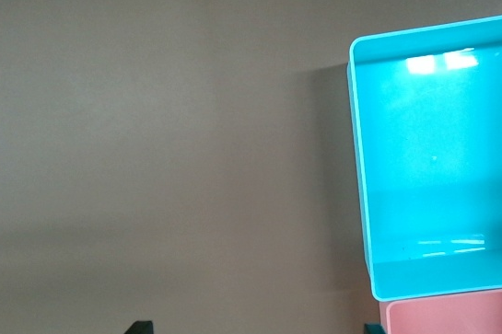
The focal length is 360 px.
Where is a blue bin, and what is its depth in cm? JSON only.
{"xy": [461, 104], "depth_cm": 49.5}
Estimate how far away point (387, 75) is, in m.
0.49
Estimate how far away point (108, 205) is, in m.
0.54
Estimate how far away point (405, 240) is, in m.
0.54
